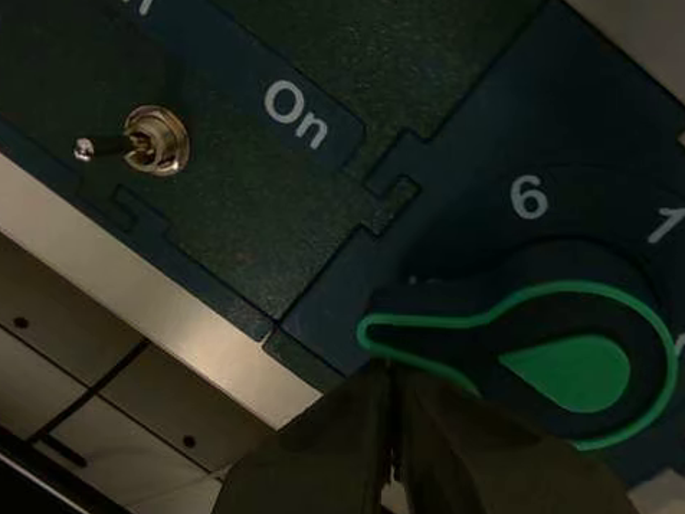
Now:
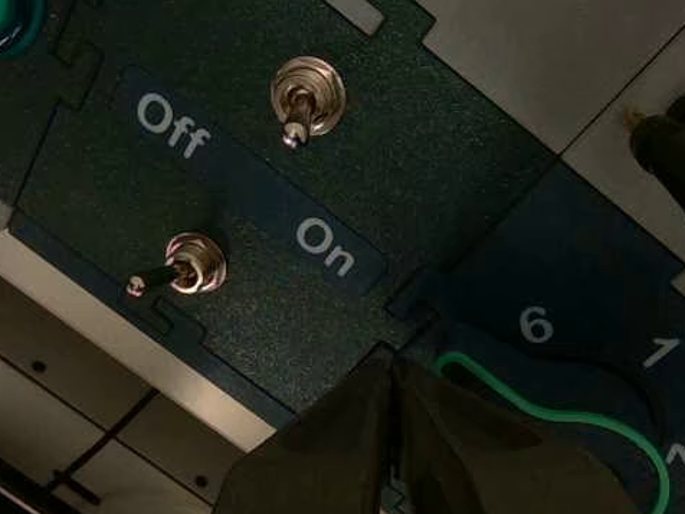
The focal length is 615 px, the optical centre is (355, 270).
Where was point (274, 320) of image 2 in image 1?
[242, 206]
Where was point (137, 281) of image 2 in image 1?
[84, 143]
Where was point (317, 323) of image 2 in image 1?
[289, 207]
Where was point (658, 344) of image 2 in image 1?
[664, 215]
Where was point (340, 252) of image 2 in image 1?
[312, 120]
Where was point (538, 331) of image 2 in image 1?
[532, 205]
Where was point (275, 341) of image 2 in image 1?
[244, 231]
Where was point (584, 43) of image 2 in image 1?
out of view
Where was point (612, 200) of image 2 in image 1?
[613, 41]
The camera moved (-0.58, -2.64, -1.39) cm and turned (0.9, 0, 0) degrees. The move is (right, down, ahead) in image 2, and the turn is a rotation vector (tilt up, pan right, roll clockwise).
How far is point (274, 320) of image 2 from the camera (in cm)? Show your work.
Same point in image 1: (242, 206)
Lens distortion: small
With the camera's turn undone = (242, 206) rotated by (-0.9, 0, 0) degrees = (242, 216)
Shift in y = 216 - 320 = -104 px
Pixels from centre = 216 - 270 = -54 px
Depth = (focal length * move down - pixels from centre * move ahead) / shift = (615 * (-2.64) - (-54) * (-1.39)) / (-104) = (-1623.6 - 75.06) / (-104) = -1698.66 / (-104) = 16.3 cm
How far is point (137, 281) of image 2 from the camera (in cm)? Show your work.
Same point in image 1: (84, 143)
Lens distortion: small
With the camera's turn undone = (84, 143) rotated by (-0.9, 0, 0) degrees = (85, 153)
Shift in y = 153 - 281 = -128 px
Pixels from centre = 153 - 270 = -117 px
Depth = (focal length * move down - pixels from centre * move ahead) / shift = (615 * (-2.64) - (-117) * (-1.39)) / (-128) = (-1623.6 - 162.63) / (-128) = -1786.23 / (-128) = 14.0 cm
